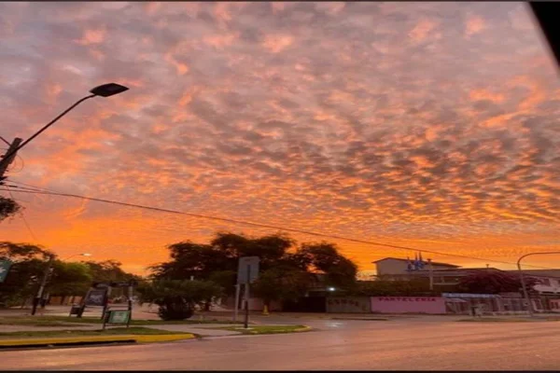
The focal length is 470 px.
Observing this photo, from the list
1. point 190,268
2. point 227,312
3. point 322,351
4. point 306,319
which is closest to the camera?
point 322,351

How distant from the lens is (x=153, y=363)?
33.8 ft

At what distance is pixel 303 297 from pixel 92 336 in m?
44.8

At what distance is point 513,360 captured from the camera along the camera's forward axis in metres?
11.6

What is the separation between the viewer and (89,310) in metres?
49.7

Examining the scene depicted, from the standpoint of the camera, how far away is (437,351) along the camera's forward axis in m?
13.6

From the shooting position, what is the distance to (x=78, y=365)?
10.0 metres

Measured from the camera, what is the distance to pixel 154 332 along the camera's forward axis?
19.5 meters

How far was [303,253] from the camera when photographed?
197ft

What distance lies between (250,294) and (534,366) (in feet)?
164

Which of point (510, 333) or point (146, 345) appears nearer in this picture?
point (146, 345)

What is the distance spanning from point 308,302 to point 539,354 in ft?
162

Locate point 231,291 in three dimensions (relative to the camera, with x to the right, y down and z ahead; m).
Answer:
(-5.89, 12.86, 57.38)

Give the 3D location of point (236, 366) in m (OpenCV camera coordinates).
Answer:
(-0.86, 3.57, 9.30)

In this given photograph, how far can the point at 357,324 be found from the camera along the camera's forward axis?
1314 inches

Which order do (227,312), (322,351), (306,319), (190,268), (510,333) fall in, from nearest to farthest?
(322,351), (510,333), (306,319), (227,312), (190,268)

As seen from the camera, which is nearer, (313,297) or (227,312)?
(227,312)

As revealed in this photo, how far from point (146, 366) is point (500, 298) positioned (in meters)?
56.7

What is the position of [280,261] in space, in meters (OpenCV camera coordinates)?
(0.06, 9.43, 58.81)

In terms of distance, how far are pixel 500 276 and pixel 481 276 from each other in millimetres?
3336

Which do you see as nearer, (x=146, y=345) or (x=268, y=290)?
(x=146, y=345)

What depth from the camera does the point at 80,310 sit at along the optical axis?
31.7 m

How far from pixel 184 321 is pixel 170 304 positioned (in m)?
1.75
